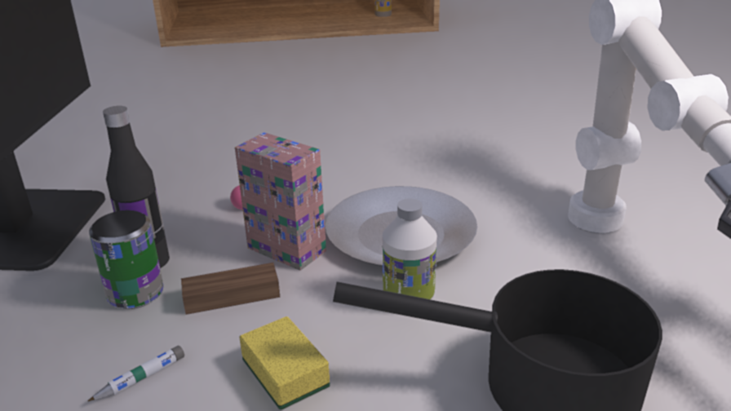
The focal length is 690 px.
The plate at 378,209 is it farther from camera than the bottle at 409,253? Return a boolean.
true

how far is the surface at 313,258 from the bottle at 409,253 in real life
(Unit: meters) Round it.
0.20 m

For this image, is the camera closer to the box at 281,199 or not, when compared with the marker at 139,373? Return a boolean.
false

